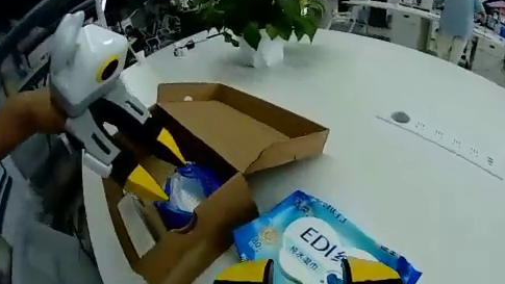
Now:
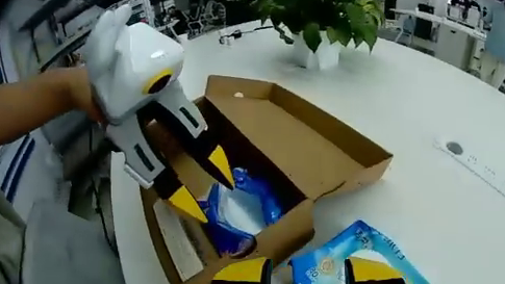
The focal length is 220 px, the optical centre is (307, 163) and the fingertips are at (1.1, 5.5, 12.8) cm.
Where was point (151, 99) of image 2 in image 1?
[103, 92]
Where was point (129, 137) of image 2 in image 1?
[87, 128]
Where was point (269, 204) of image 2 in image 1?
[213, 187]
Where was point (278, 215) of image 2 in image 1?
[214, 191]
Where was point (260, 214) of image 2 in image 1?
[204, 196]
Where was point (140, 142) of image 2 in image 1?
[96, 131]
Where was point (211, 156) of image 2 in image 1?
[159, 137]
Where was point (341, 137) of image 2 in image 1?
[279, 122]
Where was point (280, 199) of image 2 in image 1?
[221, 181]
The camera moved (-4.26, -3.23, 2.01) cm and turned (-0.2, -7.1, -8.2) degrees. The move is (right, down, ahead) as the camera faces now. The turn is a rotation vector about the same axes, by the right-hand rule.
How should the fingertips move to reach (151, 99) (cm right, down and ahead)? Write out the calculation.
Match in image 1: (103, 92)
Lens distortion: too large to triangulate
Depth ~ 15.1 cm
Right of the camera ~ -13.6 cm
Down from the camera ~ -5.6 cm
Offset = (right, down, depth) - fingertips = (-13.6, -5.6, 15.1) - (1.1, 5.5, 12.8) = (-14.7, -11.1, 2.3) cm
Between the fingers? no
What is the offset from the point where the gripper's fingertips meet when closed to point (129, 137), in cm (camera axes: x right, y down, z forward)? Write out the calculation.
Match in image 1: (87, 128)
Lens distortion: too large to triangulate
Depth ~ 13.8 cm
Right of the camera ~ -14.8 cm
Down from the camera ~ -2.1 cm
Offset = (right, down, depth) - fingertips = (-14.8, -2.1, 13.8) - (1.1, 5.5, 12.8) = (-15.9, -7.6, 1.0) cm
Between the fingers? no
